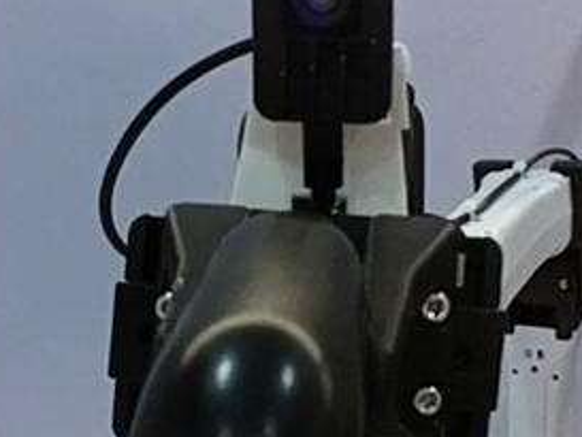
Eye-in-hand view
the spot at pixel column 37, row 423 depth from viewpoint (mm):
831
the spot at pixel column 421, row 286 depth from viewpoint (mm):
154
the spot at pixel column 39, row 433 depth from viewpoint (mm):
833
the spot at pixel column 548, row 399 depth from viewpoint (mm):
549
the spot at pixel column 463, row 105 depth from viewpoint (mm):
781
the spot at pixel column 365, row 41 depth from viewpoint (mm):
178
